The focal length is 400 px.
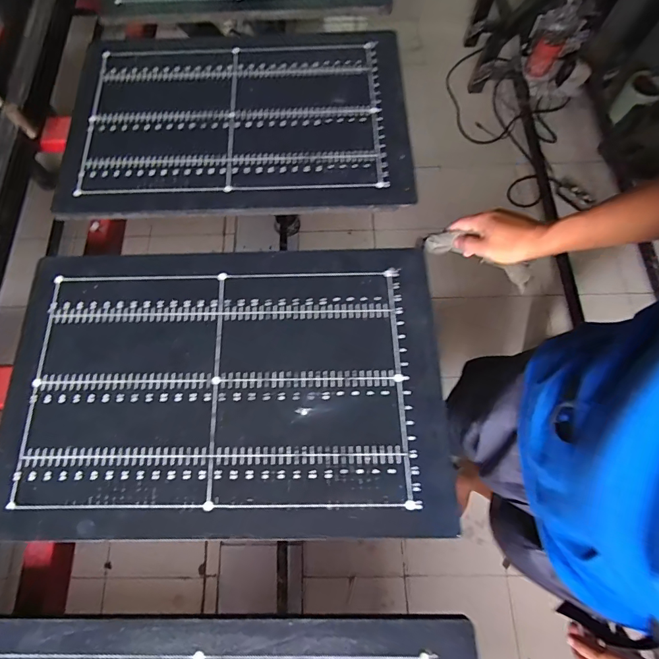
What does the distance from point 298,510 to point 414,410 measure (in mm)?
195

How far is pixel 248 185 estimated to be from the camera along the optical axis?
0.657 meters

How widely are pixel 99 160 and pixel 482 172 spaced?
171.4 centimetres

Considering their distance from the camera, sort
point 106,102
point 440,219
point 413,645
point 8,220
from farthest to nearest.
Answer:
point 440,219, point 106,102, point 8,220, point 413,645

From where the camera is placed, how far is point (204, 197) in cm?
64.5

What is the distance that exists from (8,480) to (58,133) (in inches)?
24.22

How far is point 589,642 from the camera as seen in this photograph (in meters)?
0.565

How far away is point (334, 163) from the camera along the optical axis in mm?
684

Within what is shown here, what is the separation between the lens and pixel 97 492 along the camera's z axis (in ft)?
1.570

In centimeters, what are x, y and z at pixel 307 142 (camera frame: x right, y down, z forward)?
(-4.2, -32.9, 70.0)

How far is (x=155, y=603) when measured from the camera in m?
1.214

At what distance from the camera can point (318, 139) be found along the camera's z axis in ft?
2.296

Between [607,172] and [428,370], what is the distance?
70.58 inches

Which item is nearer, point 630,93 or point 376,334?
point 376,334

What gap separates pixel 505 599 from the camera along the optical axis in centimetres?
130.9

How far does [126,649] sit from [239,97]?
844 mm

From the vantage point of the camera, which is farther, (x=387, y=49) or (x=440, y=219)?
(x=440, y=219)

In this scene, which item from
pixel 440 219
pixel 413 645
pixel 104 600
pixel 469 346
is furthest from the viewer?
pixel 440 219

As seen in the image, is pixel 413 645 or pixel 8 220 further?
pixel 8 220

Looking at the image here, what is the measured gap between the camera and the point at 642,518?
339mm

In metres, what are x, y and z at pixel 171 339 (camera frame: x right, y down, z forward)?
(-0.229, 0.015, 0.554)

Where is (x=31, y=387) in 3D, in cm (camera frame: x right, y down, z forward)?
(-41.7, 8.1, 51.9)

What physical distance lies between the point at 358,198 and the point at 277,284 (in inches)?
7.93
